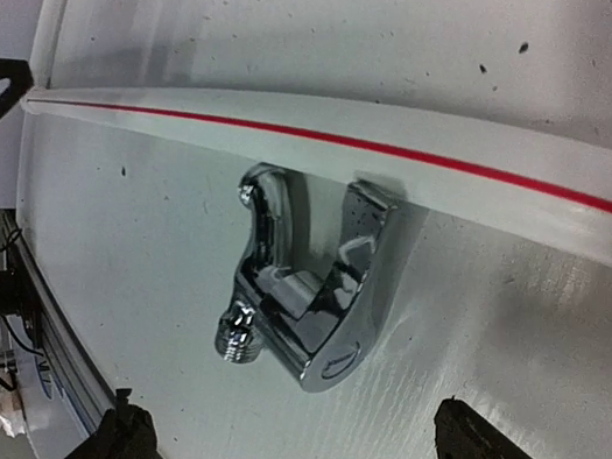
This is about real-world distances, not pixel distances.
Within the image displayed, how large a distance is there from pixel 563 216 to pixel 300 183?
3.65 inches

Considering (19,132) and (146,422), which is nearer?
(146,422)

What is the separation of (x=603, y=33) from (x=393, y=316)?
10.7 cm

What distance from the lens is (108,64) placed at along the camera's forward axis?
272 millimetres

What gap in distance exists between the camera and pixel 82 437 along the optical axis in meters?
0.344

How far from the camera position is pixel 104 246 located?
0.277 m

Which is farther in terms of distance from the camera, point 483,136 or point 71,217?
point 71,217

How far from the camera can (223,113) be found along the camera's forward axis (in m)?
0.136

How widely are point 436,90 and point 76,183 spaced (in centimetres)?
32.2

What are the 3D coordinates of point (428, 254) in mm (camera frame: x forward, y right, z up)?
(118, 37, -8)

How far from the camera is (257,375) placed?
0.560ft

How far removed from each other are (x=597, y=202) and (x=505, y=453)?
0.187ft

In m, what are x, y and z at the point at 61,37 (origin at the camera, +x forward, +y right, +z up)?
(0.380, -0.290, 0.229)

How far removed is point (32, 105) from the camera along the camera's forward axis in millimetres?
372

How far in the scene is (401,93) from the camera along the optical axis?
0.398 ft

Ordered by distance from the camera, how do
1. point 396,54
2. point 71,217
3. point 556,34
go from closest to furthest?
point 556,34
point 396,54
point 71,217

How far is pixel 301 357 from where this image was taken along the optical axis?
0.113 meters

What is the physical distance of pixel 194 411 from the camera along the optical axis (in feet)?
0.683

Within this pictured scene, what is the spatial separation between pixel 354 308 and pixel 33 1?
68.9 centimetres

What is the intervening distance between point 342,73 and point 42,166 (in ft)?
1.437

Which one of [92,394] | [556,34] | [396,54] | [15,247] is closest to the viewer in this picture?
[556,34]

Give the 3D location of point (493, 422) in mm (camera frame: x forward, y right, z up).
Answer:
(104, 57, -59)

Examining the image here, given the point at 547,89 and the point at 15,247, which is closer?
the point at 547,89
